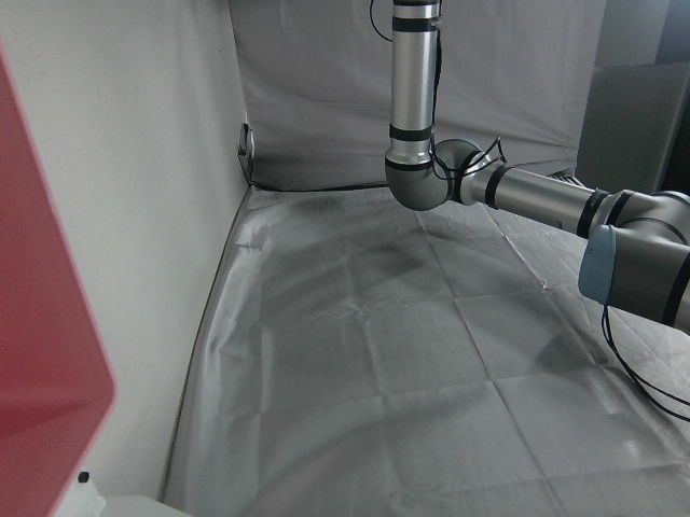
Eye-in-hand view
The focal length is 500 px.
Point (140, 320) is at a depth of 61cm.
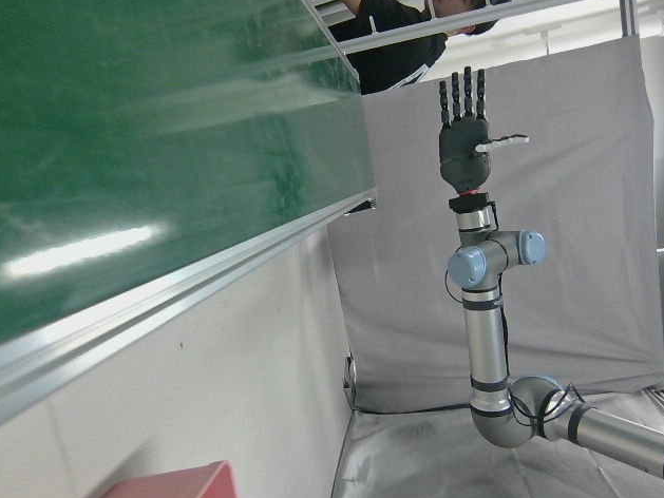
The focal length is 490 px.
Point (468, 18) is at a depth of 129cm.
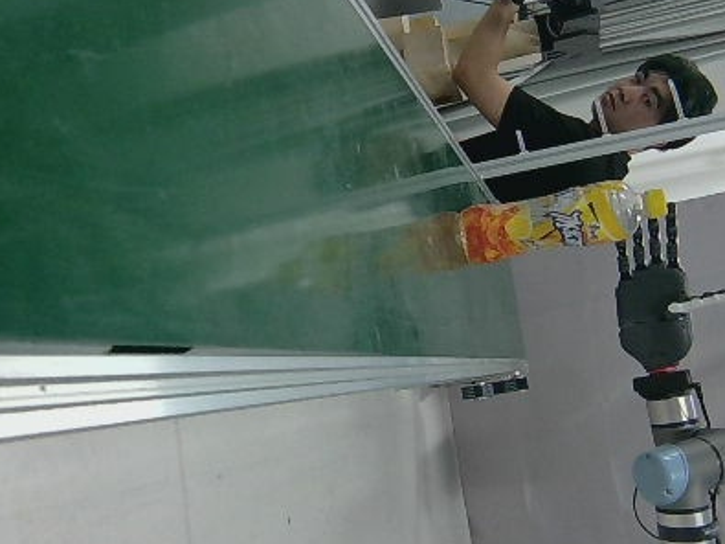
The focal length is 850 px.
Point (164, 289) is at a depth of 25cm.
